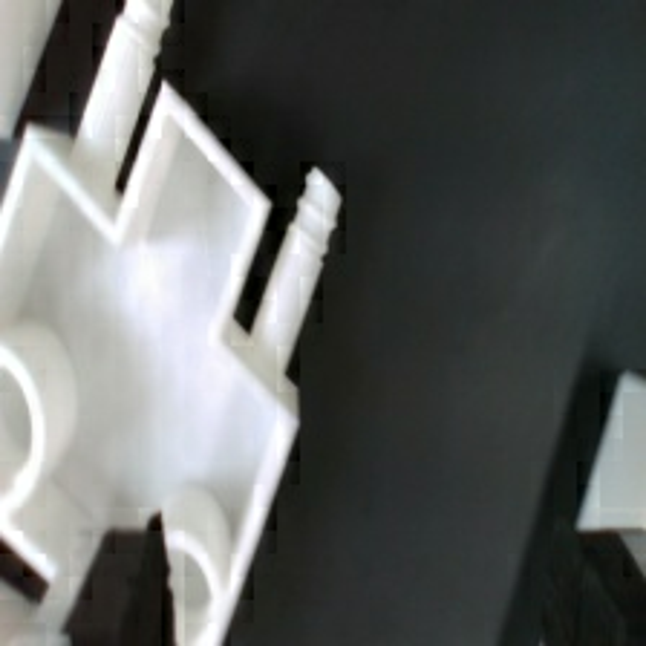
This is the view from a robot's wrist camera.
Estimate the white post at pixel (298, 263)'s real width, not how big it looks in the image. Measure in centimetres. -> 1.4
Please tell me the depth of the white post at pixel (298, 263) as seen from the camera. Measure in centimetres. -> 16.4
